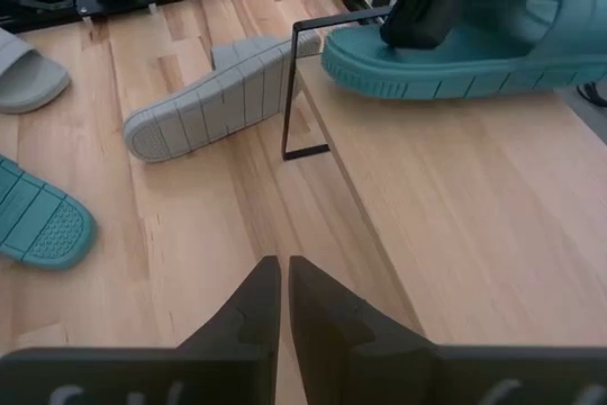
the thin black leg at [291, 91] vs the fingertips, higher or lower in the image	higher
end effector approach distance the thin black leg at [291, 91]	27.3 centimeters
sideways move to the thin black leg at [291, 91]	2.6 centimeters right
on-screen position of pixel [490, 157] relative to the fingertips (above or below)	above
